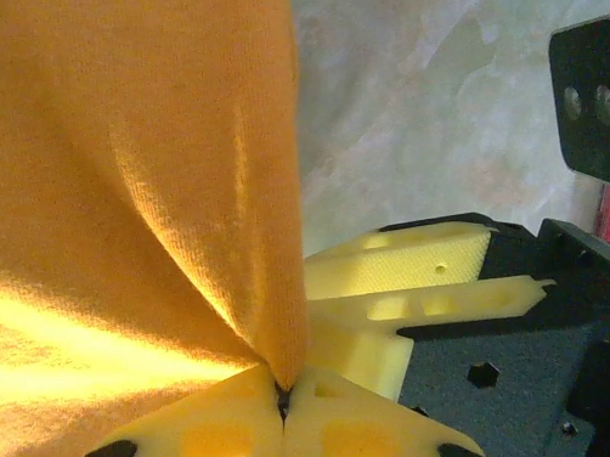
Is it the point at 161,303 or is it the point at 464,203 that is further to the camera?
the point at 464,203

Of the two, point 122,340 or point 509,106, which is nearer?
point 122,340

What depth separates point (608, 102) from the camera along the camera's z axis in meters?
0.118

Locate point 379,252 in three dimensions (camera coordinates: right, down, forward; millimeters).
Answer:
(23, 7, 151)

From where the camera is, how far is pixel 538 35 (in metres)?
0.237

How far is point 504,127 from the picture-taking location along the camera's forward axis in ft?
0.803

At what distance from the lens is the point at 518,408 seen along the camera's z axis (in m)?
0.101

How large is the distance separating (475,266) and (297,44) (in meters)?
0.092

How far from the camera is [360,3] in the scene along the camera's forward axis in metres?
0.167

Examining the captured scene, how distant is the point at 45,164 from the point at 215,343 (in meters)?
0.064

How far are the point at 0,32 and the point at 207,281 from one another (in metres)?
0.078

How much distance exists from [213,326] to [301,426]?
6.7 centimetres

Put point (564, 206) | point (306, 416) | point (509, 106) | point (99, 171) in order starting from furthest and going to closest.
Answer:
1. point (564, 206)
2. point (509, 106)
3. point (99, 171)
4. point (306, 416)

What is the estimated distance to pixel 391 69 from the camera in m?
0.186

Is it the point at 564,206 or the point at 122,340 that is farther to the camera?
the point at 564,206

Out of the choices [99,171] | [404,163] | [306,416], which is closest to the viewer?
[306,416]

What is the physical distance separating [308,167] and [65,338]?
99 millimetres

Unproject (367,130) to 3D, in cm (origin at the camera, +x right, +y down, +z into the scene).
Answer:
(2.5, -3.9, 18.9)

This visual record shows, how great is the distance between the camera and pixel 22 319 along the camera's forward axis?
12.1 centimetres

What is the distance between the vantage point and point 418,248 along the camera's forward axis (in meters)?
0.150

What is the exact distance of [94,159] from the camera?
119mm

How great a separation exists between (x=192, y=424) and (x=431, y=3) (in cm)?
17.8

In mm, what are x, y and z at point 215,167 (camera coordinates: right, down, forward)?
(-25, -17, 130)
